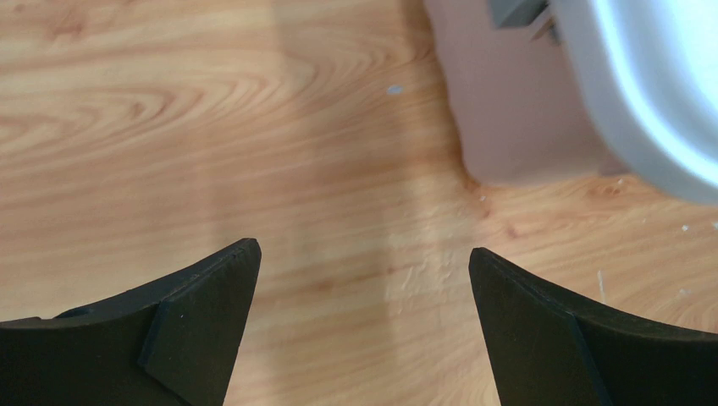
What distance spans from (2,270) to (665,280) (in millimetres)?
376

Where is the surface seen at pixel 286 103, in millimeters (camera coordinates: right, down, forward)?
(-46, -60, 213)

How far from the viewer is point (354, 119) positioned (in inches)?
8.52

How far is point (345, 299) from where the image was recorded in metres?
0.20

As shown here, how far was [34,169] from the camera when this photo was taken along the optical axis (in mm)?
194

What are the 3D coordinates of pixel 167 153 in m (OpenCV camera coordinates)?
(-0.111, -0.030, 0.203)

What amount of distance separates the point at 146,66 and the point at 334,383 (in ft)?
0.68

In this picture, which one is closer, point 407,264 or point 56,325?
point 56,325

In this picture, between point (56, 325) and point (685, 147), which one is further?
point (685, 147)

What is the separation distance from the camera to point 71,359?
0.06 metres

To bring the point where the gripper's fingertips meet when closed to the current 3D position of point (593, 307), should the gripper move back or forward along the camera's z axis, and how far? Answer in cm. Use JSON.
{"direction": "back", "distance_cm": 6.4}

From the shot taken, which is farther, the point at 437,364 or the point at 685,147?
the point at 437,364

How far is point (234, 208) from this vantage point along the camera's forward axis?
20.4cm

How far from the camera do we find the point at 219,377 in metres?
0.11

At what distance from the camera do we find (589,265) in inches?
8.66

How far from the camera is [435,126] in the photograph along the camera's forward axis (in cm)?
22.1

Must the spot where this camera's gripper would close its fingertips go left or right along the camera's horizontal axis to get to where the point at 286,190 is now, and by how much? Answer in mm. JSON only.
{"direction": "left", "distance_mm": 44}

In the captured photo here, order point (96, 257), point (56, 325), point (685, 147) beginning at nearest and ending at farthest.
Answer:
point (56, 325)
point (685, 147)
point (96, 257)

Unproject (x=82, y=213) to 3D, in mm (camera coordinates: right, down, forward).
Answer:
(-153, 4, 195)

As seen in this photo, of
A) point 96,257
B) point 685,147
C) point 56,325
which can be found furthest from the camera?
point 96,257

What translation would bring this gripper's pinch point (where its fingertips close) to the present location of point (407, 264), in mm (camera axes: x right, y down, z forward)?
(25, 14, 60)

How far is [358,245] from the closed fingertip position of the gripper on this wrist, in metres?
0.06

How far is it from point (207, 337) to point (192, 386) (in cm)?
1.3

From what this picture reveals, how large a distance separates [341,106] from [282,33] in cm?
5.7

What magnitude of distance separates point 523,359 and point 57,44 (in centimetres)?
27.5

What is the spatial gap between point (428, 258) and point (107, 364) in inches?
6.63

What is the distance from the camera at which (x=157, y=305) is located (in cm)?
8.1
